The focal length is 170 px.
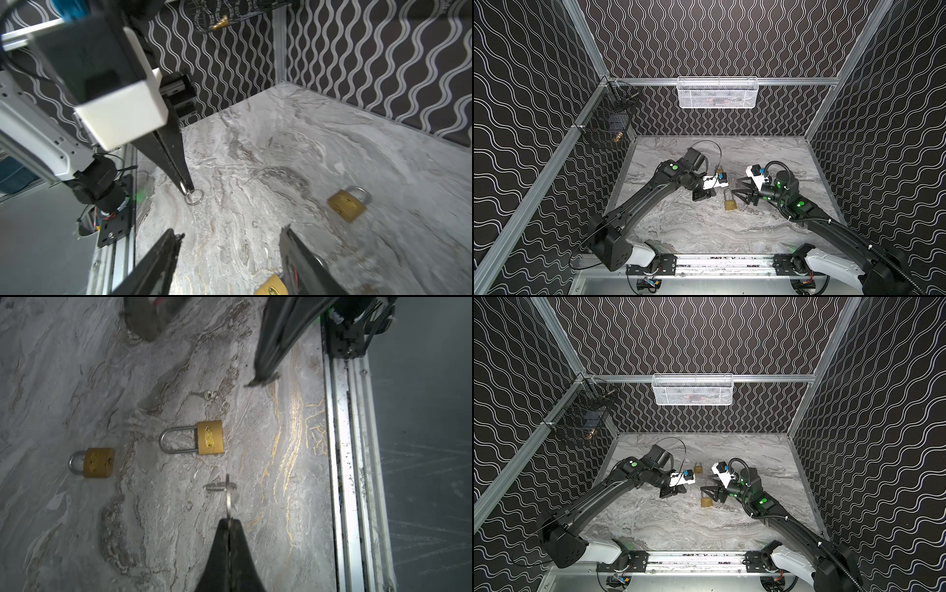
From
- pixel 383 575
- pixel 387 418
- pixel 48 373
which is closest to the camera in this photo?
pixel 383 575

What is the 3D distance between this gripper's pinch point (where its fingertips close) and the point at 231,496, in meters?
0.201

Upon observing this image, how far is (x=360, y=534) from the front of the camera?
27.6cm

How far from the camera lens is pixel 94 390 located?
0.327m

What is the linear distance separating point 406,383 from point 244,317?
34.9 cm

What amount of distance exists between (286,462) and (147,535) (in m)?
0.266

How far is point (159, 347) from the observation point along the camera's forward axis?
0.344 meters

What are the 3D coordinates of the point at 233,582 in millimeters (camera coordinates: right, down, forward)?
(1, 49, 58)

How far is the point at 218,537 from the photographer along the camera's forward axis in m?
0.077

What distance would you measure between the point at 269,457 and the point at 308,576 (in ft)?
0.614

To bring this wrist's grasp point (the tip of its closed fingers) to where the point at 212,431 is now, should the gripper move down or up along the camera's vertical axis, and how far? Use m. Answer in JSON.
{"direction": "up", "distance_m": 0.058}

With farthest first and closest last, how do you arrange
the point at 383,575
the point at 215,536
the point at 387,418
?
the point at 387,418
the point at 383,575
the point at 215,536

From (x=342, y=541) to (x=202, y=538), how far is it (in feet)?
0.767

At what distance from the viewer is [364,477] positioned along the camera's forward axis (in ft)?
0.955

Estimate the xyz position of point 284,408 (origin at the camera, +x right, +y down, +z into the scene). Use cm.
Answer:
(10.1, -4.7, 31.9)

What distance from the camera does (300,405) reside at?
320 mm

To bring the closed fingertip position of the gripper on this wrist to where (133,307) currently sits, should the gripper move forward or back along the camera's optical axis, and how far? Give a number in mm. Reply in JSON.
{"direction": "back", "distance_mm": 19}

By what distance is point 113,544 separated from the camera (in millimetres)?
276

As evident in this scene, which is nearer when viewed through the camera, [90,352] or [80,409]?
[80,409]

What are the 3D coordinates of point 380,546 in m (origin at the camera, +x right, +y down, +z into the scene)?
(0.244, 0.172, 0.271)

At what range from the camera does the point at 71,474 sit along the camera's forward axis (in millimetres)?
298

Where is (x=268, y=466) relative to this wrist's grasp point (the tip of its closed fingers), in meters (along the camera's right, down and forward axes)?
(0.067, 0.002, 0.205)

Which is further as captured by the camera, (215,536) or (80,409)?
(80,409)

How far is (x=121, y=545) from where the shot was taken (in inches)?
10.86

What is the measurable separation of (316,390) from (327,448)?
107 mm

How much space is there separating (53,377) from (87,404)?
95 millimetres
